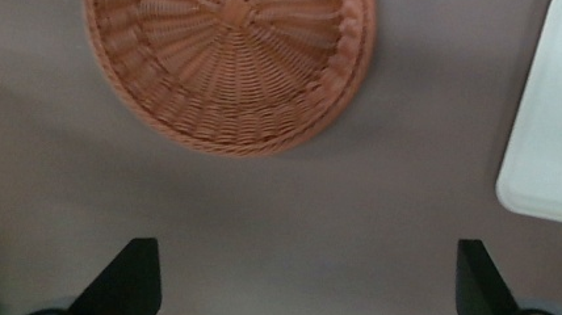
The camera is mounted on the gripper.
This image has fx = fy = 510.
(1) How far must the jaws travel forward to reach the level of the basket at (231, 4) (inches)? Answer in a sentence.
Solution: Looking down the gripper's axis, the fingertips are behind the basket by 15.3 inches.
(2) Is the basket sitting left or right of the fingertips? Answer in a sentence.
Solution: Relative to the gripper, the basket is on the left.
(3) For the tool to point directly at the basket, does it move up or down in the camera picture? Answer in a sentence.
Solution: From the wrist cam's viewpoint, getting the tool on the basket means going up.
